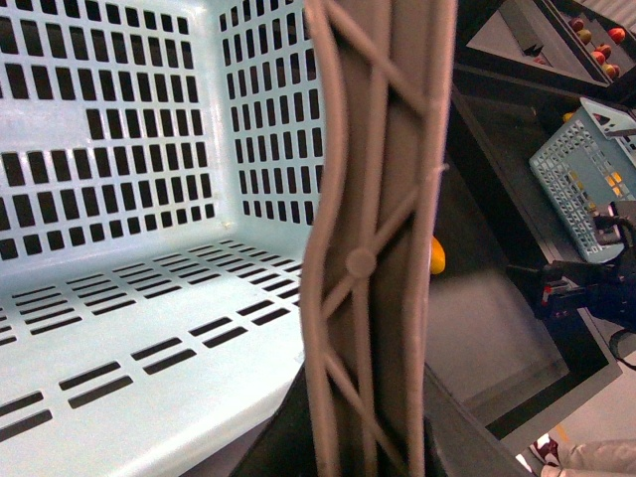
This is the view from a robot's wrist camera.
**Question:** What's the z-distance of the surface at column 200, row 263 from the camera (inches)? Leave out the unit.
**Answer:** 12.3

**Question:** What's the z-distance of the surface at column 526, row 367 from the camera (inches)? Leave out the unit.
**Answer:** 27.3

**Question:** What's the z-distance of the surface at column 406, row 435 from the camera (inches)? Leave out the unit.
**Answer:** 2.7

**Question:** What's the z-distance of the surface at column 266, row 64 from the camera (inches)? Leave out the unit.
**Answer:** 11.9

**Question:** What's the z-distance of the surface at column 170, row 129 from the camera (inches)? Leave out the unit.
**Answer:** 12.6

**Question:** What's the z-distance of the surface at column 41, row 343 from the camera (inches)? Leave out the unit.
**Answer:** 8.4

